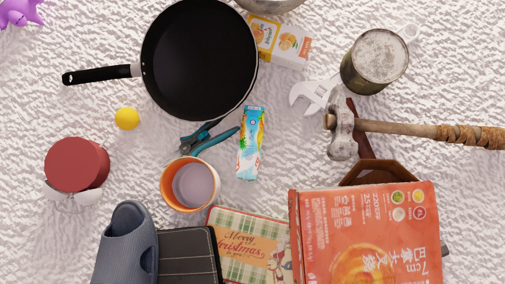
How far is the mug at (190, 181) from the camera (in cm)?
57.2
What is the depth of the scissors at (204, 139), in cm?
62.3
